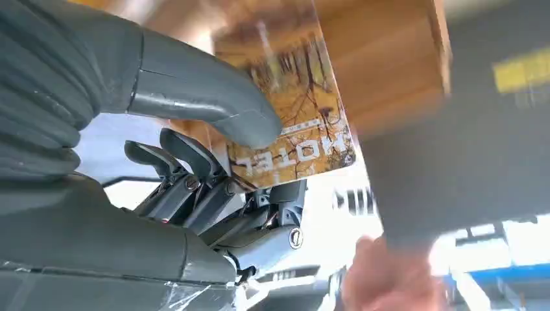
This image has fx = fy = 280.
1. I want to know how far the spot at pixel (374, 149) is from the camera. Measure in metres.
0.288 metres
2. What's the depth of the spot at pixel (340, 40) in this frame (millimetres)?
202 millimetres
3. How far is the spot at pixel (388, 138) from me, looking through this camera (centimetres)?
28.5 centimetres
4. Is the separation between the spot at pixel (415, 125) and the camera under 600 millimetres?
yes
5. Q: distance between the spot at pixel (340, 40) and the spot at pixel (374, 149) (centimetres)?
12.8 centimetres
